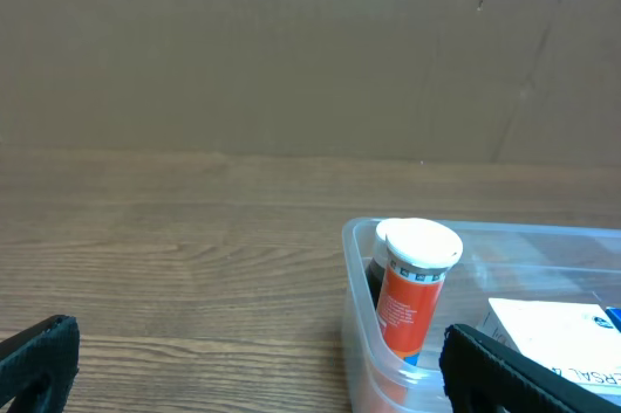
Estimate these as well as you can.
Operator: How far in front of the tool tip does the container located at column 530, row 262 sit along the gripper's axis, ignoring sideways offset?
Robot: Something like 16.0 centimetres.
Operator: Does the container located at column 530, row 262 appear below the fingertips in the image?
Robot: No.
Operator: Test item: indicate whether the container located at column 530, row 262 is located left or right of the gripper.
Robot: For the container located at column 530, row 262, it's right.
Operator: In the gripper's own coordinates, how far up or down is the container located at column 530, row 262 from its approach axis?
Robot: It's 8.9 centimetres down in the gripper's frame.
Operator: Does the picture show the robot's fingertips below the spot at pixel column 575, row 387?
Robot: No.
